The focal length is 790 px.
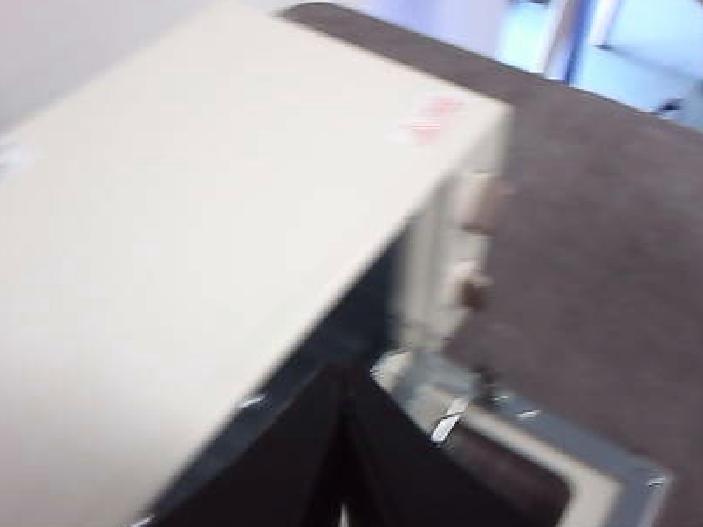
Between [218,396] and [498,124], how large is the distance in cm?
22.9

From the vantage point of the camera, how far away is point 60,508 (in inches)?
10.77

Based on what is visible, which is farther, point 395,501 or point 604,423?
point 604,423

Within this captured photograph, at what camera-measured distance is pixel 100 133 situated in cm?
40.8

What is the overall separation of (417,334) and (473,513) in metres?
0.42

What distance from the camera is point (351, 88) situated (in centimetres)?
44.0

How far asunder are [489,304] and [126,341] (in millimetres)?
348

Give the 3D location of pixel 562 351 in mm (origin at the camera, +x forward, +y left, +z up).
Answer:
(578, -152, -63)

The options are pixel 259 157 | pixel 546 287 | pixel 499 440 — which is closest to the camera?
pixel 259 157

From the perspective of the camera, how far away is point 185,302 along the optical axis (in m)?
0.33

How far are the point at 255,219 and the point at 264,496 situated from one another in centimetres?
28.7

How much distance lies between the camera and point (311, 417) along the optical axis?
0.11 metres

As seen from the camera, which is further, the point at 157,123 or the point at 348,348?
the point at 348,348

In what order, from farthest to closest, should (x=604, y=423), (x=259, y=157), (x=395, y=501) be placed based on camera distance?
(x=604, y=423) > (x=259, y=157) > (x=395, y=501)

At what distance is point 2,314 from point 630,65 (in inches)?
84.59

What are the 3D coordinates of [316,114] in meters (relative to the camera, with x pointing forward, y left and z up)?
(0.423, 0.019, 0.081)

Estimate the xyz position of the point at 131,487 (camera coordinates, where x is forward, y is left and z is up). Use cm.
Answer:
(28.0, 7.7, -7.8)

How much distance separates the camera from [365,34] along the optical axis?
858 mm

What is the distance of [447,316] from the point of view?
1.724 ft

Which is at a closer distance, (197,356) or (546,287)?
(197,356)

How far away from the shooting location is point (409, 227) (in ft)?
1.41

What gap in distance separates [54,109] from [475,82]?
49.0 centimetres

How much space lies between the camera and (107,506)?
0.901 ft
